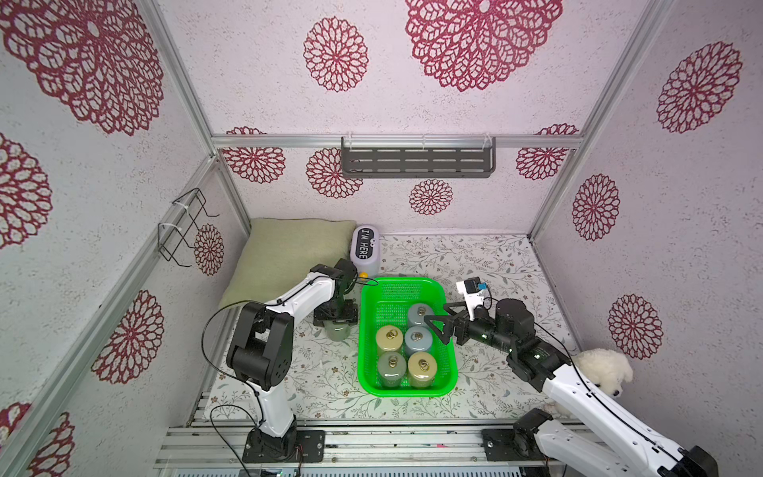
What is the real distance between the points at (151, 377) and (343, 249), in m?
0.637
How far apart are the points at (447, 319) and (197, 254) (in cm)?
77.6
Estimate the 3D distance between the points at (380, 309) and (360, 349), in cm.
21.2
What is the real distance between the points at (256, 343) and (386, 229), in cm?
83.9
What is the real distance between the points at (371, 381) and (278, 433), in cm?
30.5
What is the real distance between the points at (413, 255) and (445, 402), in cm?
55.3
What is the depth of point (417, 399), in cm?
83.9
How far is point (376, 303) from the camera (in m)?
1.025
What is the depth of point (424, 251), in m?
1.196
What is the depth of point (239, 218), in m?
1.163
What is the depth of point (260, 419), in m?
0.600
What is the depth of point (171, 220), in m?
0.764
